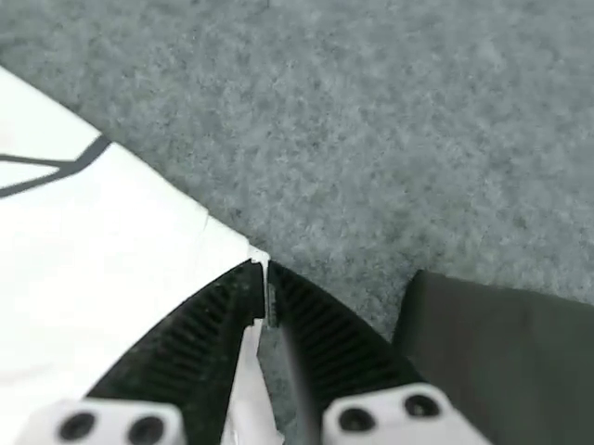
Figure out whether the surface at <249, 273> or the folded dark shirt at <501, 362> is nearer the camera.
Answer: The surface at <249, 273>
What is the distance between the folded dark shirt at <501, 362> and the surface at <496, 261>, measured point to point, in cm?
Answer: 4.8 cm
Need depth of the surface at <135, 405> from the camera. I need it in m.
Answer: 0.075 m
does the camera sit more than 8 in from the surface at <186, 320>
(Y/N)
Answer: N
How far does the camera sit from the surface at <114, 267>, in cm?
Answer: 14.1 cm
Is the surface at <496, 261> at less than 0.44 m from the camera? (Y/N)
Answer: Y
